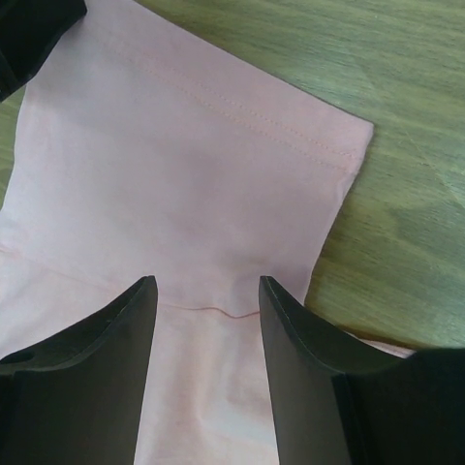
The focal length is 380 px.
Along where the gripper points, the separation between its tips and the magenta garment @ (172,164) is 7.5 cm.
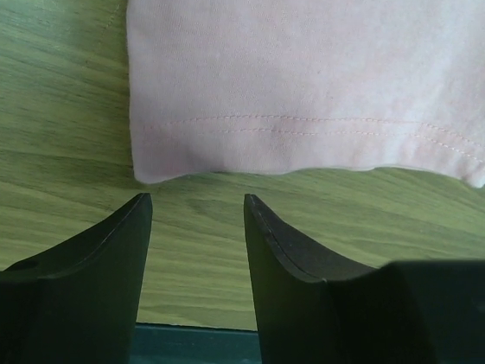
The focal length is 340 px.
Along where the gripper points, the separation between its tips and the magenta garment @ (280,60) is 3.1 cm.
